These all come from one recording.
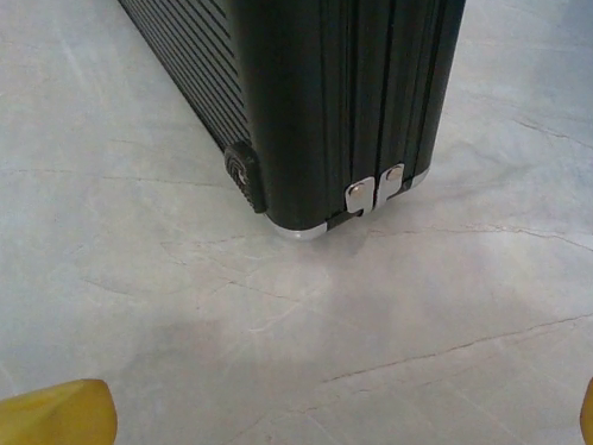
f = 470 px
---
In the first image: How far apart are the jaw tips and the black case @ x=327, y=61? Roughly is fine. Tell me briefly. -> About 7 centimetres from the black case @ x=327, y=61.
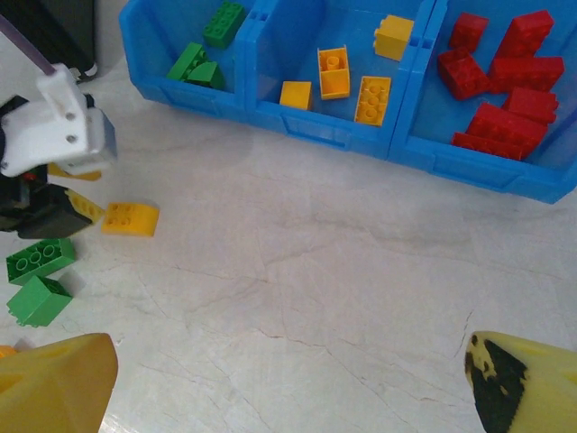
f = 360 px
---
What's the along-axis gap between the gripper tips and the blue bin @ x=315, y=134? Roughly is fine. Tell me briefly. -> Approx. 30 centimetres.
